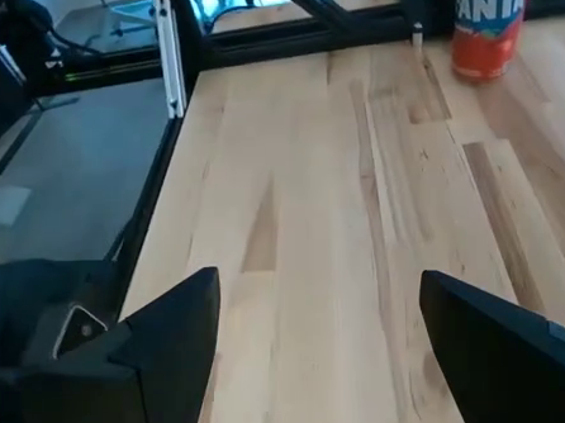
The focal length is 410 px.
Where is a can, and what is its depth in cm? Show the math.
Location: (489, 18)
Opposite edges: (455, 29), (518, 35)
Apparent size = sqrt((518 - 455)**2 + (35 - 29)**2) = 63 px
Physical size ~ 6.3 cm
Depth = focal length * physical size / apparent size = 410 * 6.3 / 63 = 41.0 cm
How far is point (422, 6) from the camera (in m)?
0.54
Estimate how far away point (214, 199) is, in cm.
42.3
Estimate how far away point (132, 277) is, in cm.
37.6
